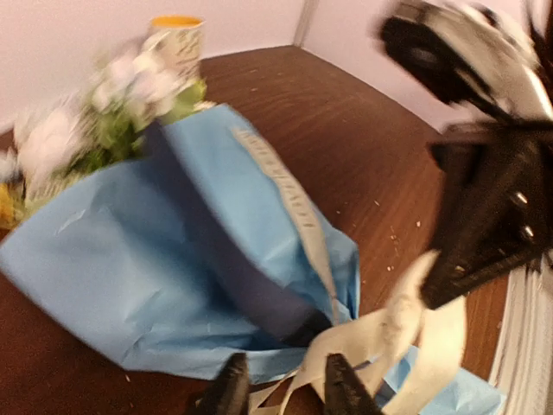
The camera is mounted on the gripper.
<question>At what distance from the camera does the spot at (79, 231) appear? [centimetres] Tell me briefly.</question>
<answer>Relative to the camera, the spot at (79, 231) sits at a depth of 13.6 centimetres.</answer>
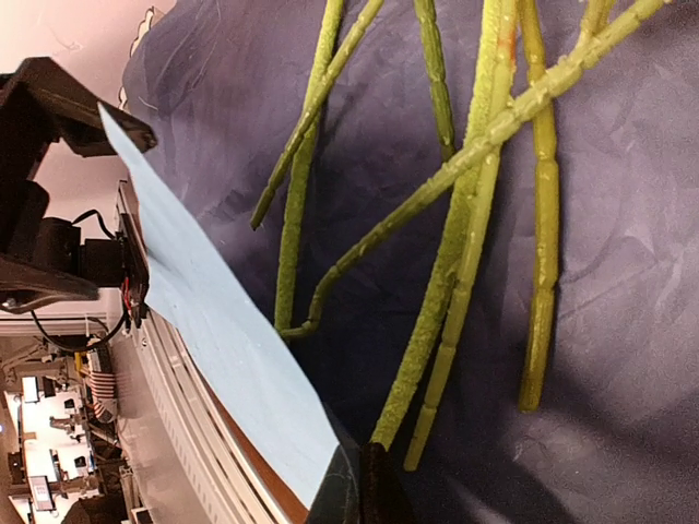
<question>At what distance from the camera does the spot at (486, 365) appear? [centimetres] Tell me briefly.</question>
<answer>Relative to the camera, the spot at (486, 365) sits at a depth of 9.7 centimetres.</answer>
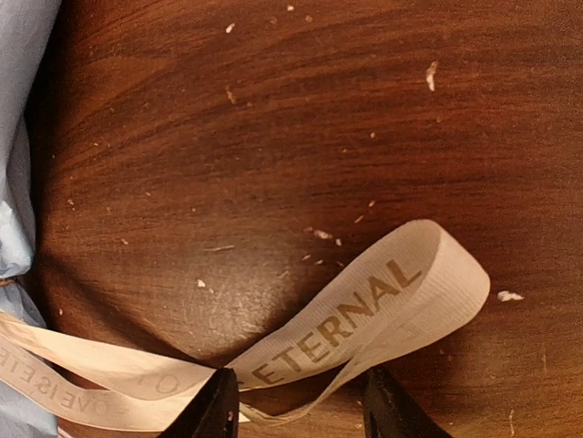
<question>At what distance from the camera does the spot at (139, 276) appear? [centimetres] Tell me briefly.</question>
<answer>Relative to the camera, the spot at (139, 276) sits at a depth of 11.6 centimetres.</answer>
